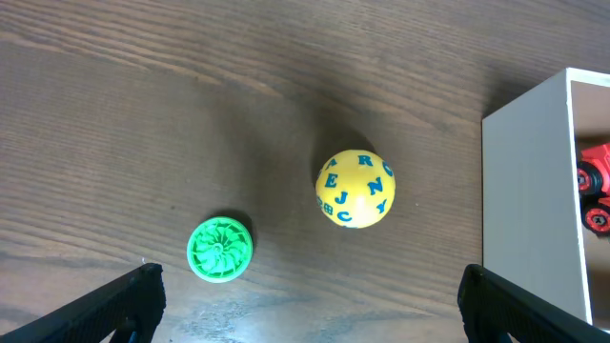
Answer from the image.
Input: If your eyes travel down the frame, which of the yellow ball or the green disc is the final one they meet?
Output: The green disc.
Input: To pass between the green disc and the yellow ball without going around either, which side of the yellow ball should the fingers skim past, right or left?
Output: Left.
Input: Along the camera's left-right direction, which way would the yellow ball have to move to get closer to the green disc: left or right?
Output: Left.
